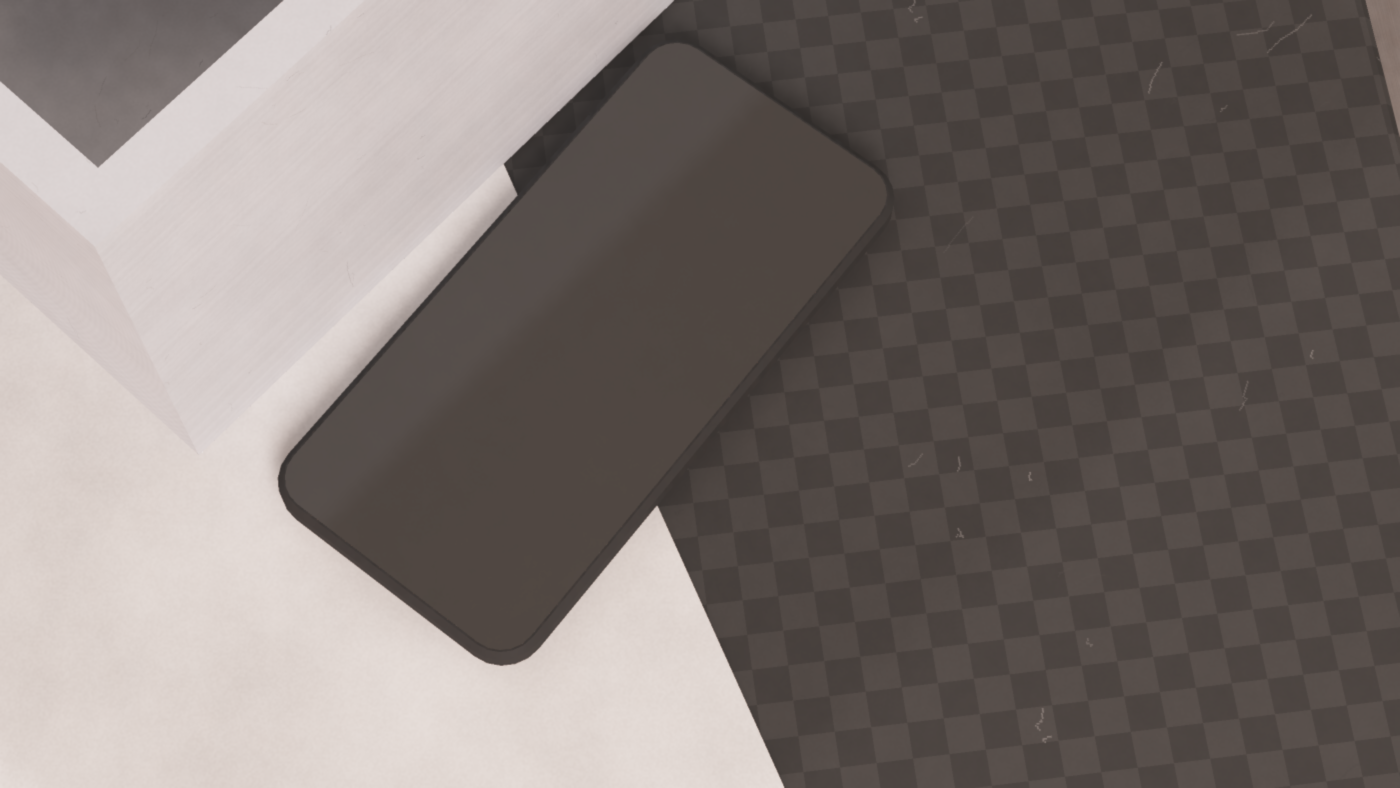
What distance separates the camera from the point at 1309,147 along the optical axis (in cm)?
66.2

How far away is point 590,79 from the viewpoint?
0.67 m

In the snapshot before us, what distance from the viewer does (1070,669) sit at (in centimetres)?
61.1

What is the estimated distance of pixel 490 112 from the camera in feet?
2.06

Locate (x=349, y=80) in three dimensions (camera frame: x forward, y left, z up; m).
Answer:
(0.557, 0.075, 0.067)

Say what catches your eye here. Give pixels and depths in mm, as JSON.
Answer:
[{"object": "phone", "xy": [585, 350], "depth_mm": 630}]

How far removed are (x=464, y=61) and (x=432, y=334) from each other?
0.07 meters

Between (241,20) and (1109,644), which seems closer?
(1109,644)

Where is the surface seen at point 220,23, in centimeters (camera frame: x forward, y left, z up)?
(66.9, 12.3, 9.5)

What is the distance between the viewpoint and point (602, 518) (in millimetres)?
614

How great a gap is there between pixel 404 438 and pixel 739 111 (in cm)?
11.9

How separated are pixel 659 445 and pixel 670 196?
66 mm

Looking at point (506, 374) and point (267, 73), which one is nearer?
point (267, 73)

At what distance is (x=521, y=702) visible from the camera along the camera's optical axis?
1.989ft

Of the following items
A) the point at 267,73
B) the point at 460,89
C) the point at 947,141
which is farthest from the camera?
the point at 947,141

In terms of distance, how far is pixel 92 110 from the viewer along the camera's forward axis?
2.162ft

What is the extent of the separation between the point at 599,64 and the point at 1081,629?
0.617 feet

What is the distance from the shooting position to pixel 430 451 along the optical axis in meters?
0.62
